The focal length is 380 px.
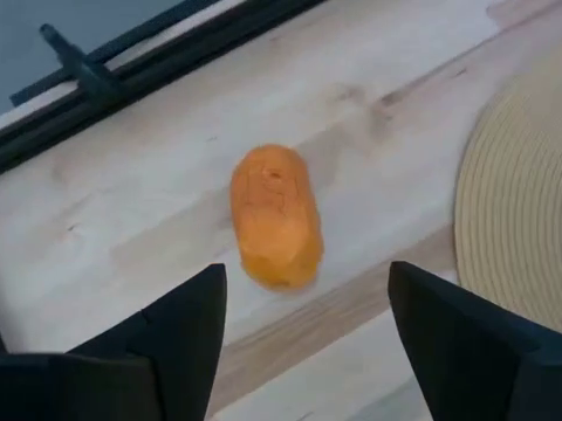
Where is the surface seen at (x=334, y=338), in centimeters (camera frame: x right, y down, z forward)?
(3.5, 8.5, 25.0)

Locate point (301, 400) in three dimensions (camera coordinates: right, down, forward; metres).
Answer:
(0.013, 0.122, 0.242)

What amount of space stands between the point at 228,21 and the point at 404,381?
28.5cm

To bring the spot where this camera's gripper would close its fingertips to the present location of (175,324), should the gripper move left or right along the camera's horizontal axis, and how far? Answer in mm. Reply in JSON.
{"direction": "left", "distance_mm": 27}

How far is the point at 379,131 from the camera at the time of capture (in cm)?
28.1

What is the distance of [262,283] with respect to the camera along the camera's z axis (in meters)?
0.23

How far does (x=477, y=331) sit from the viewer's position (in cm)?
6.7

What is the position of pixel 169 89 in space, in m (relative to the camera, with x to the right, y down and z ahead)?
(-0.087, -0.094, 0.294)

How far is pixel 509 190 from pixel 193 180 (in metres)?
0.22

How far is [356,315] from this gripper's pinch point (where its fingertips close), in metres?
0.16

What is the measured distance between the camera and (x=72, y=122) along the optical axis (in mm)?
276

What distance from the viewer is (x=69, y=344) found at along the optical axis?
253 mm

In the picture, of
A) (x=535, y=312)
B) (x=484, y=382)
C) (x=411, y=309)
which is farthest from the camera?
(x=535, y=312)

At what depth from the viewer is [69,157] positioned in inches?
11.16

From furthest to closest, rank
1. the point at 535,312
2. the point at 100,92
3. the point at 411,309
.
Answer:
1. the point at 100,92
2. the point at 535,312
3. the point at 411,309

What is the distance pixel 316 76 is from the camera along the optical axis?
0.29 metres

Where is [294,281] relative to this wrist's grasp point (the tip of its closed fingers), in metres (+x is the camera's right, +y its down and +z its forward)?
(0.000, 0.021, 0.113)

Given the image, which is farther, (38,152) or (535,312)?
(38,152)

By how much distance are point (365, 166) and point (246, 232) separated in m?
0.11

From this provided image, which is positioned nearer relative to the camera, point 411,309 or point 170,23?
point 411,309

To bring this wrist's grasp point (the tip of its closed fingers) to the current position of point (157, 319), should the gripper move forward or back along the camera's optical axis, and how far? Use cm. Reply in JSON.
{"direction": "back", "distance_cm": 4.0}

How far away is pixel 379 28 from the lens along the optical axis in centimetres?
30.0

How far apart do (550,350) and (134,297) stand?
249mm

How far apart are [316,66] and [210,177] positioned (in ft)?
0.39

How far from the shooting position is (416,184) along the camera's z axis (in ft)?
0.89

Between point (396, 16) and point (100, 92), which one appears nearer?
point (100, 92)

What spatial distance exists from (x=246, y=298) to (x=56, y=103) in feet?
0.65
